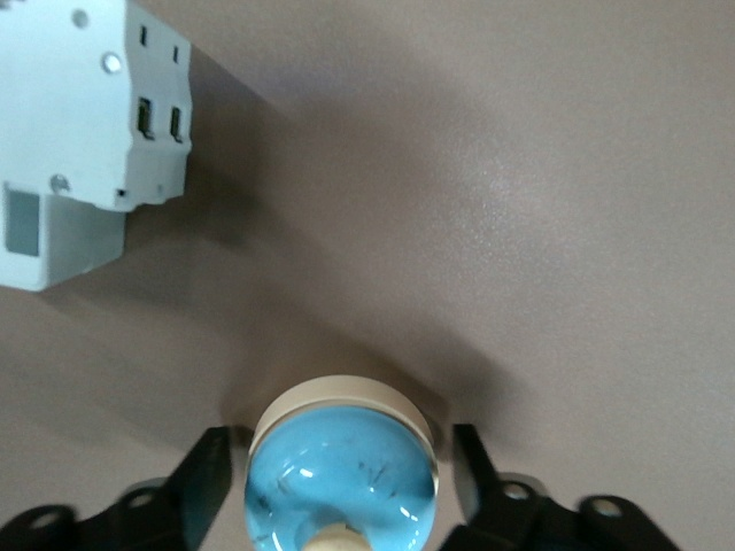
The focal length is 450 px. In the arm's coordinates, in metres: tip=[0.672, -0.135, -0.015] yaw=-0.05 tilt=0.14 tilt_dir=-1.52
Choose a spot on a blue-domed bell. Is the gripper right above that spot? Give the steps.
Blue-domed bell: at (343, 478)
Spot straight below the gripper: (340, 438)
Gap right in the picture ≈ 0.003 m
Gap up in the picture ≈ 0.016 m, ignoring height (the point only appears below the landing spot because of the viewpoint)
Picture right, in the arm's axes = (cos(yaw), sin(yaw)) = (cos(-0.05), sin(-0.05)) = (0.999, -0.050)
Picture up, in the arm's axes = (-sin(yaw), cos(yaw)) = (0.050, 0.999)
Move = gap right * picture right + gap up * picture up = 0.003 * (0.999, -0.050) + 0.016 * (0.050, 0.999) = (0.004, 0.016) m
Goal = tip + move = (0.672, -0.135) + (0.004, 0.016) = (0.676, -0.119) m
Length of the move = sqrt(0.004^2 + 0.016^2) = 0.016 m
Lined up (within 0.02 m)? 0.016 < 0.02, so yes
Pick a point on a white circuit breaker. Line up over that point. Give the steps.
White circuit breaker: at (79, 139)
Spot straight below the gripper: (340, 438)
Gap right in the picture ≈ -0.050 m
Gap up in the picture ≈ 0.105 m
Picture right, in the arm's axes = (cos(yaw), sin(yaw)) = (cos(-0.05), sin(-0.05)) = (0.999, -0.050)
Picture up, in the arm's axes = (-sin(yaw), cos(yaw)) = (0.050, 0.999)
Move = gap right * picture right + gap up * picture up = -0.050 * (0.999, -0.050) + 0.105 * (0.050, 0.999) = (-0.045, 0.107) m
Goal = tip + move = (0.672, -0.135) + (-0.045, 0.107) = (0.627, -0.028) m
Length of the move = sqrt((-0.045)^2 + 0.107^2) = 0.116 m
Lined up before the move (within 0.02 m)? 0.116 >= 0.02, so no
